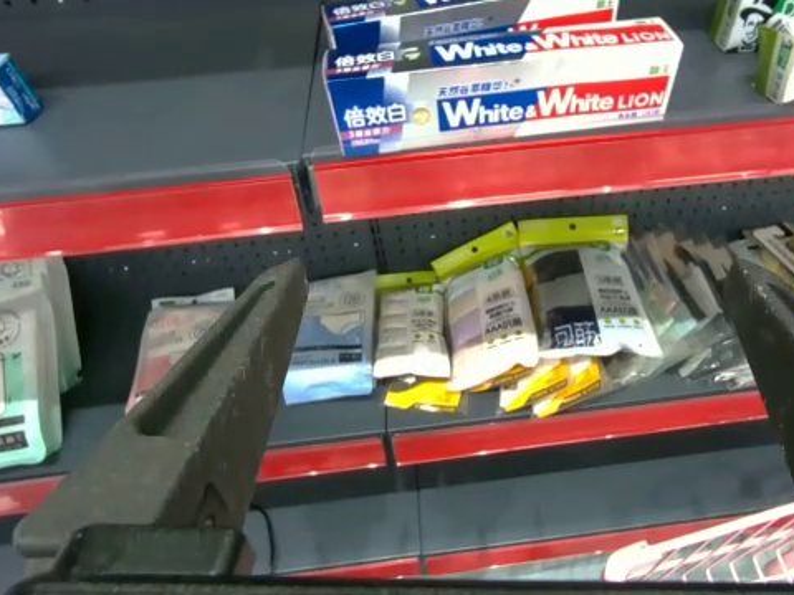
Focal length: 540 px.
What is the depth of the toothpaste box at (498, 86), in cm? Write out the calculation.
Physical span ~ 22.4 cm
Edge pixels: (332, 105), (677, 66)
Span in the image = sqrt((677 - 332)**2 + (105 - 66)**2) = 347 px
Depth = focal length * physical span / span in the image = 540 * 22.4 / 347 = 34.9 cm
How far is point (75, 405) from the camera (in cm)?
72.2
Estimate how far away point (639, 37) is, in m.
0.34
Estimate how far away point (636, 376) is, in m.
0.65
